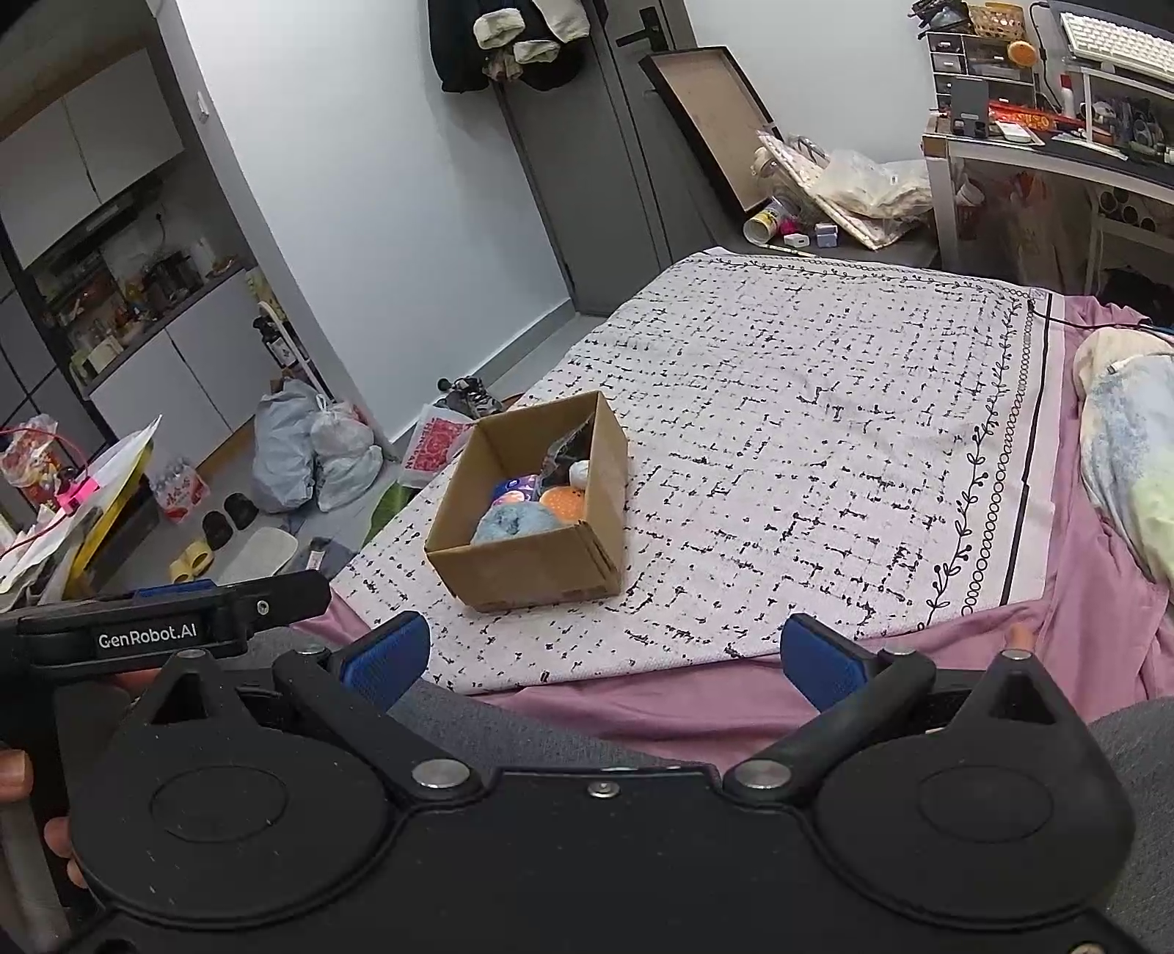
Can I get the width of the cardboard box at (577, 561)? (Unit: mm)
180 mm
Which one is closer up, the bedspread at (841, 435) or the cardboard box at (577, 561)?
the cardboard box
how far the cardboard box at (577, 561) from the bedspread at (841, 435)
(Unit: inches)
11.7 in
